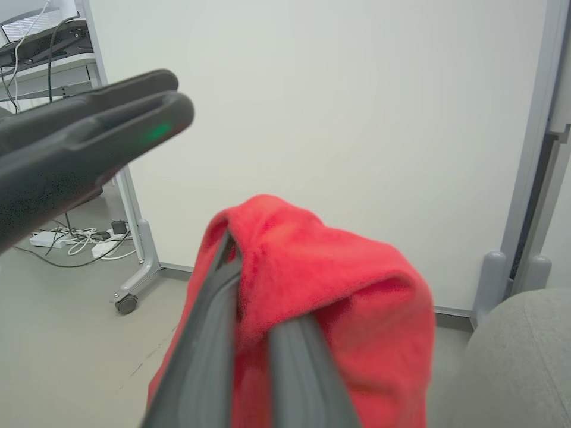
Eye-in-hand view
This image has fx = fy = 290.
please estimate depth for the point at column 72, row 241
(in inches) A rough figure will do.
Roughly 52 in from the viewpoint.
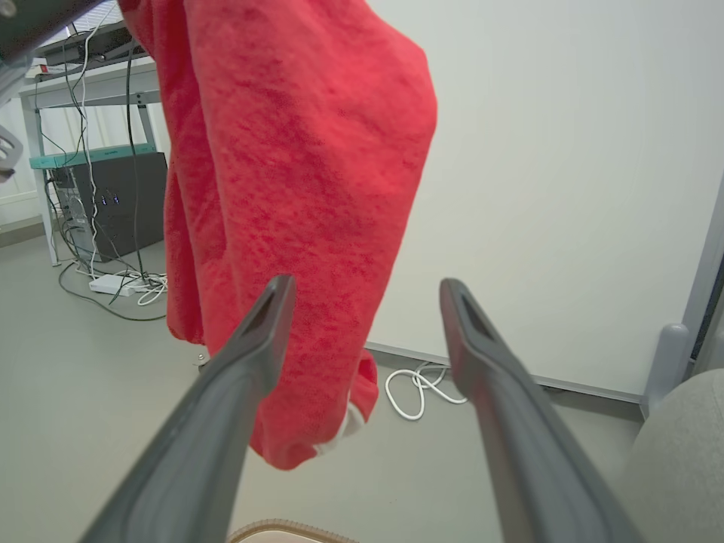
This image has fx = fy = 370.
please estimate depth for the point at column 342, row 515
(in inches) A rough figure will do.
Roughly 23 in from the viewpoint.
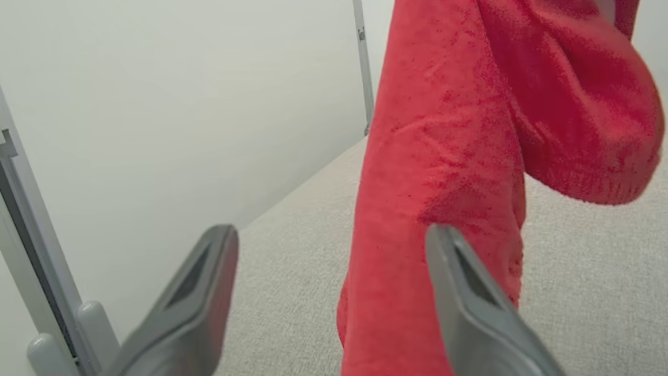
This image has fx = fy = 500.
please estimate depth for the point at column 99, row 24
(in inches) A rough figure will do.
Roughly 28 in from the viewpoint.
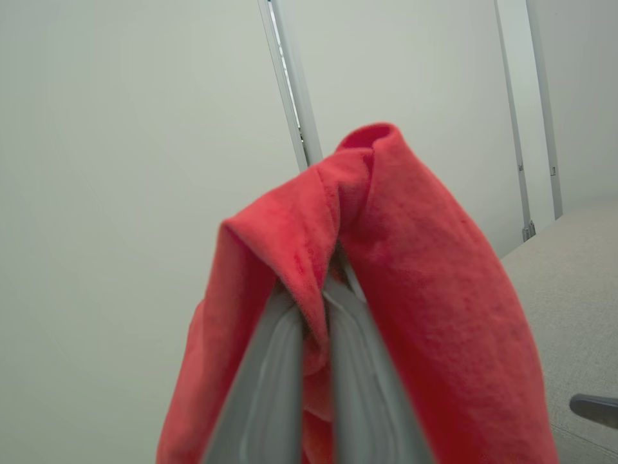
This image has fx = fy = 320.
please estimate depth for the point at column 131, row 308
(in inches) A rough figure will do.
Roughly 23 in from the viewpoint.
